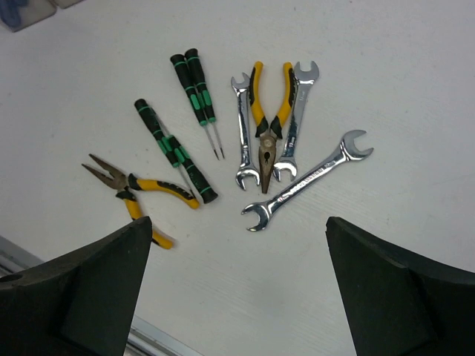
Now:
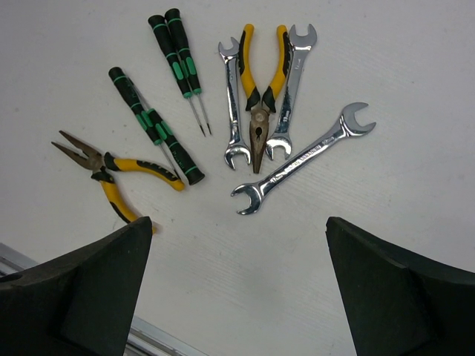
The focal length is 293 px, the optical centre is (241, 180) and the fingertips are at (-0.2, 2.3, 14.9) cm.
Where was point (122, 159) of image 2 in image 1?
[144, 179]
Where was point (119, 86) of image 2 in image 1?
[143, 115]
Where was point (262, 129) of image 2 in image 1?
[270, 153]
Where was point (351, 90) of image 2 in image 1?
[350, 119]
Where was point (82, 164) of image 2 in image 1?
[108, 184]
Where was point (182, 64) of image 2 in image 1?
[199, 96]
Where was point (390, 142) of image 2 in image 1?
[386, 165]
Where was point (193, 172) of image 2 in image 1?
[208, 191]
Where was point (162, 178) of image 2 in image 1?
[179, 197]
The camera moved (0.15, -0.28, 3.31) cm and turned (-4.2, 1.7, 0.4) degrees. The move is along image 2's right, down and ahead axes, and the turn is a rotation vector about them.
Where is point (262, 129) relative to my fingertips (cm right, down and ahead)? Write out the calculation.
Same point in image 1: (270, 153)
Lens distortion: small
Without the rotation = (270, 153) rotated by (4.2, -1.7, -0.4) degrees = (261, 131)
Shift in y = 131 - 129 = 2 px, too small to triangulate
Depth by eye ~ 31.4 cm
Right of the camera = (x - centre x) * depth / focal length = (262 - 241) * 31.4 / 293 = 2.3 cm
Down from the camera = (y - centre y) * depth / focal length = (129 - 180) * 31.4 / 293 = -5.5 cm
From the fingertips = (right, down, depth) - fingertips = (2.3, -5.5, 31.4) - (-0.2, 2.3, 14.9) = (2.5, -7.8, 16.5) cm
Would closing now pinch that exact spot? no
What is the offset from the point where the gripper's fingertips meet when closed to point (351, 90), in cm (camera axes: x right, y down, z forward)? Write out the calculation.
Same point in image 1: (350, 119)
Lens distortion: small
Without the rotation = (350, 119) rotated by (4.2, -1.7, -0.4) degrees = (342, 96)
Shift in x = 342 - 351 = -9 px, too small to triangulate
Depth by eye ~ 32.2 cm
Right of the camera = (x - centre x) * depth / focal length = (351 - 241) * 32.2 / 293 = 12.1 cm
Down from the camera = (y - centre y) * depth / focal length = (90 - 180) * 32.2 / 293 = -9.9 cm
From the fingertips = (right, down, depth) - fingertips = (12.1, -9.9, 32.2) - (-0.2, 2.3, 14.9) = (12.3, -12.2, 17.3) cm
Would closing now pinch that exact spot? no
